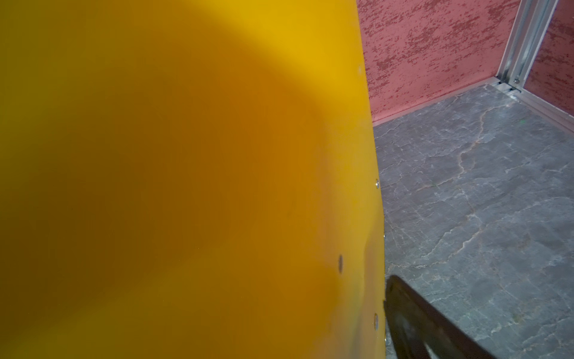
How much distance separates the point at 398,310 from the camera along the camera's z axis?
0.274 ft

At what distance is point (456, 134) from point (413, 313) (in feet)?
1.421

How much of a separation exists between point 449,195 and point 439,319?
1.105ft

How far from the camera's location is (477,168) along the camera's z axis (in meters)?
0.333

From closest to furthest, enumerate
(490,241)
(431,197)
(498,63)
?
(490,241)
(431,197)
(498,63)

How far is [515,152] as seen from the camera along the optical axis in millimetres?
324

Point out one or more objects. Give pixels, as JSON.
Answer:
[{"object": "yellow panel", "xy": [186, 156]}]

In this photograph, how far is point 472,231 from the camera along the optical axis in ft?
0.941

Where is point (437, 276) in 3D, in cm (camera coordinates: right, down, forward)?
(20.9, 12.9, 27.5)

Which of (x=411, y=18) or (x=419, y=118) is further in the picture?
(x=419, y=118)

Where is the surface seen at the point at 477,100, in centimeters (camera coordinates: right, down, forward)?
(38.8, -13.7, 40.4)

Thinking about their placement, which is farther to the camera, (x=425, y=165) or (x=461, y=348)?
(x=425, y=165)

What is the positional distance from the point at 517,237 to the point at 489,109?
0.243 metres

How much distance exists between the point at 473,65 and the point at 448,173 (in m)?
0.263

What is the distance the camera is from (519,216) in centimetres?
27.6

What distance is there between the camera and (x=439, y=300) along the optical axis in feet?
0.850

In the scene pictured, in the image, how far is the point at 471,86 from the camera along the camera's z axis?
447 mm

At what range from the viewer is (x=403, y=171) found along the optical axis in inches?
15.10
